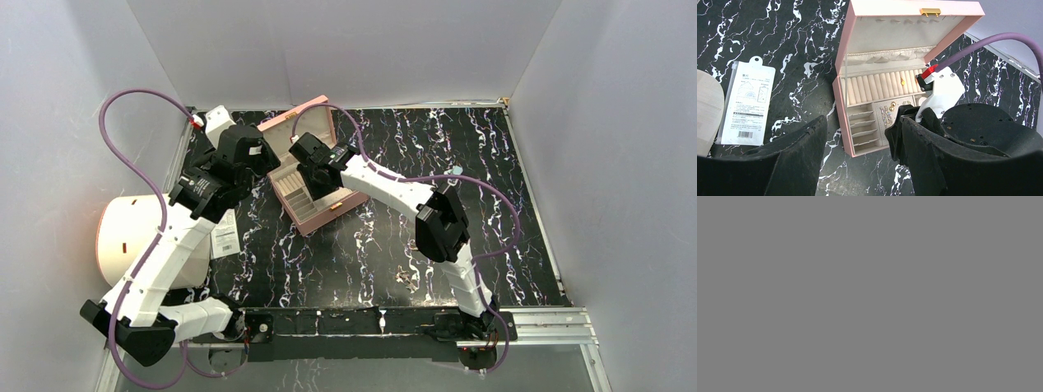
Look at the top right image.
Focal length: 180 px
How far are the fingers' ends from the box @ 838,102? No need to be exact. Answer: 0.26 meters
